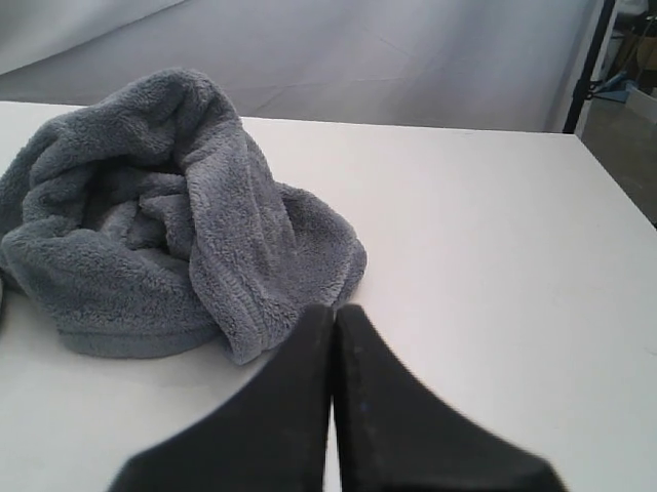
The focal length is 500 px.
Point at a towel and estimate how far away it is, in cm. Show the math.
Location: (155, 215)
Endpoints: (61, 340), (260, 150)
Span in the image = √((260 - 61)² + (340 - 150)²) = 275 px
Actual span ≈ 20.5 cm
Distance = focal length × actual span / span in the image = 500 × 20.5 / 275 = 37.3 cm
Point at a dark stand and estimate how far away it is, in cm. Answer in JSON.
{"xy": [587, 64], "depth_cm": 103.9}
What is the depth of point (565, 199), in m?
0.535
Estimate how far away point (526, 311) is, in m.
0.390
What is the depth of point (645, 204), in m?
2.148
